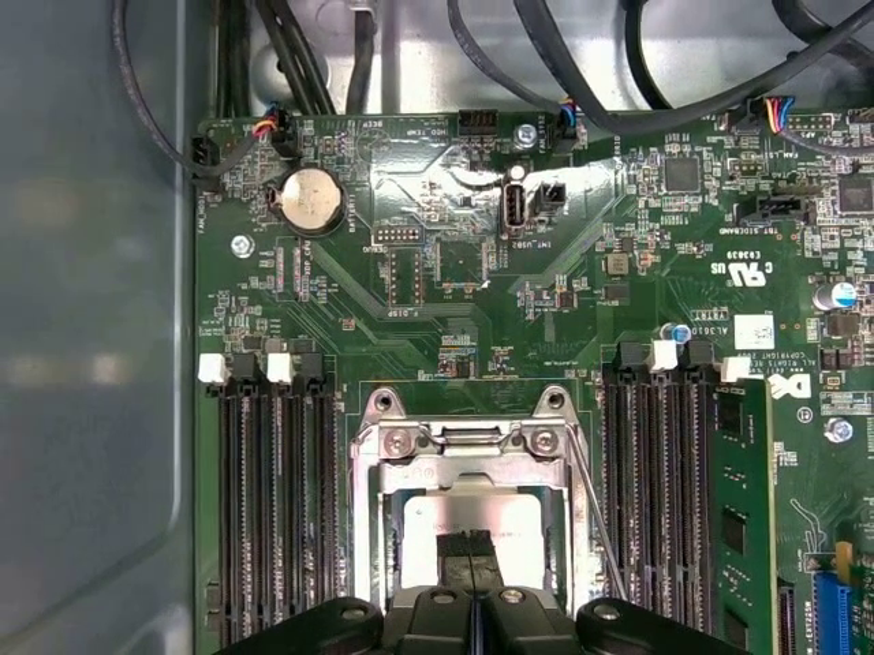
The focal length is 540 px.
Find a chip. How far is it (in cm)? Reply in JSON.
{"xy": [680, 169], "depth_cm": 17.9}
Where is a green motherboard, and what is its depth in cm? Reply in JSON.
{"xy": [466, 262], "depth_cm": 17.9}
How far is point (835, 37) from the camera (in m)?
0.162
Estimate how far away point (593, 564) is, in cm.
17.3
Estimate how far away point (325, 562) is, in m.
0.174
